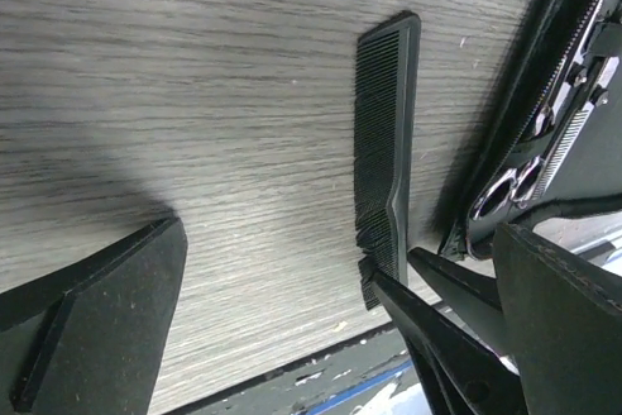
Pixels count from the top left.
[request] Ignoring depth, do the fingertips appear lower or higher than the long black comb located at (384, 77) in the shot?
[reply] Lower.
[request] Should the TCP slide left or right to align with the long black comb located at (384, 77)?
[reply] Right.
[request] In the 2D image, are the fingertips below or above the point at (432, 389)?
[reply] Above.
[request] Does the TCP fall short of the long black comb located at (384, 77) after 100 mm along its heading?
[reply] No.
